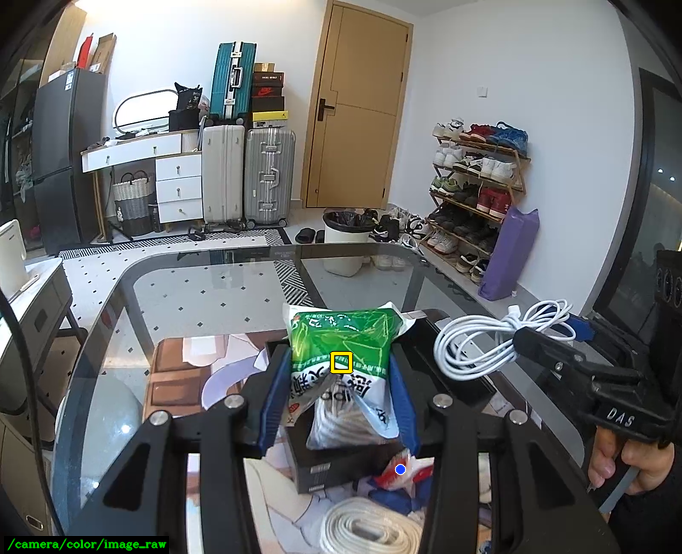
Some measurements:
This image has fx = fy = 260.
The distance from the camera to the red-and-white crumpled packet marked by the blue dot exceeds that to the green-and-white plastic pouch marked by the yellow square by 0.04 m.
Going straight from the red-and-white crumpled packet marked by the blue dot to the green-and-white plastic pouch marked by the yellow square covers 0.12 m.
